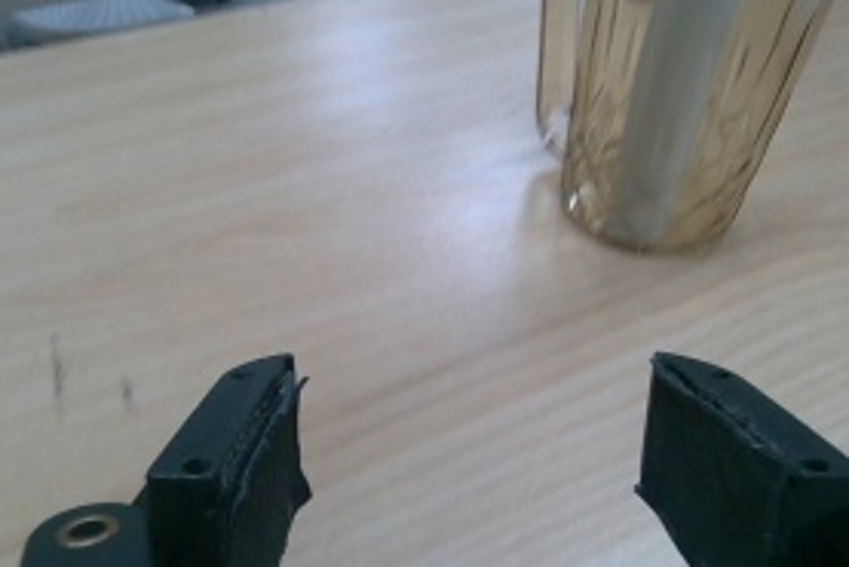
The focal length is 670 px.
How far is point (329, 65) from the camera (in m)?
0.375
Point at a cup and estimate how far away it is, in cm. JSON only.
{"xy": [669, 68], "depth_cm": 21.4}
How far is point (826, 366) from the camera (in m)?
0.222
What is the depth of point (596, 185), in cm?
25.5
